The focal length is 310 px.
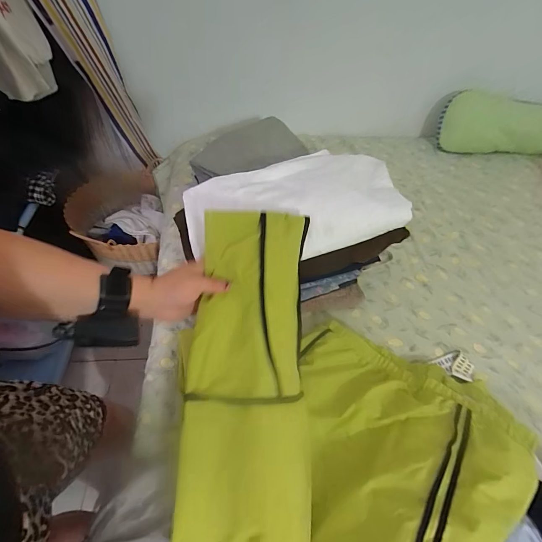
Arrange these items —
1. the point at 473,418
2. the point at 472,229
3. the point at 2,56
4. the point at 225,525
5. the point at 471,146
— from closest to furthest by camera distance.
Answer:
the point at 225,525 → the point at 473,418 → the point at 2,56 → the point at 472,229 → the point at 471,146

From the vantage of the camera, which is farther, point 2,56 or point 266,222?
point 2,56

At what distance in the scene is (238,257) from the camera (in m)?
0.454

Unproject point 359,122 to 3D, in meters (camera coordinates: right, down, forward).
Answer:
(0.314, -0.526, 1.102)

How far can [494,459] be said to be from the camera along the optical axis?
1.507 ft

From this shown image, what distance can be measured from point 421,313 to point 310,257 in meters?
0.320

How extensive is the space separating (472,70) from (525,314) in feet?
2.302

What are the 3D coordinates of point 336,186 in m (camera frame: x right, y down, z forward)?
(0.122, -0.158, 0.584)

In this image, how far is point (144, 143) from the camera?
1102 mm

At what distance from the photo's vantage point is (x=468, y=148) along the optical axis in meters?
1.012

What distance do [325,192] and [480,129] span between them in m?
0.743

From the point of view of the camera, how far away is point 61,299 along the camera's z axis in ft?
1.166

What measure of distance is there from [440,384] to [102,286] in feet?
1.890

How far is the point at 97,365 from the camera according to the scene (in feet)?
3.843

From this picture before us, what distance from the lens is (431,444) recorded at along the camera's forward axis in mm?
484

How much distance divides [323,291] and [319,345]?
0.357 ft

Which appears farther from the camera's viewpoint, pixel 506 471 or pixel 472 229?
pixel 472 229

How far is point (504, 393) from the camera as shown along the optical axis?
603 millimetres

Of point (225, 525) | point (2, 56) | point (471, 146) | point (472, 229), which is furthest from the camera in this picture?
point (471, 146)

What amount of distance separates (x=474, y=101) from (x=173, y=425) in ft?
3.842

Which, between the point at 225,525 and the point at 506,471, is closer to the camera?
the point at 225,525

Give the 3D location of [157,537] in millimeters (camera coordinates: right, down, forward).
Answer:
(-160, 375, 439)

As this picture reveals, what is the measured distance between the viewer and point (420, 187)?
91.9 cm
